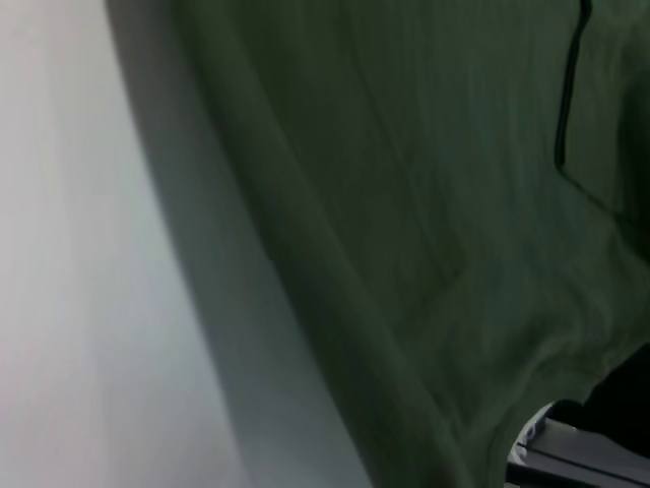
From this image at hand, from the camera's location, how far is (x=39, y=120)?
7.82 inches

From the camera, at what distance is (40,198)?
199 mm

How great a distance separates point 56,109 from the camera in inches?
7.96
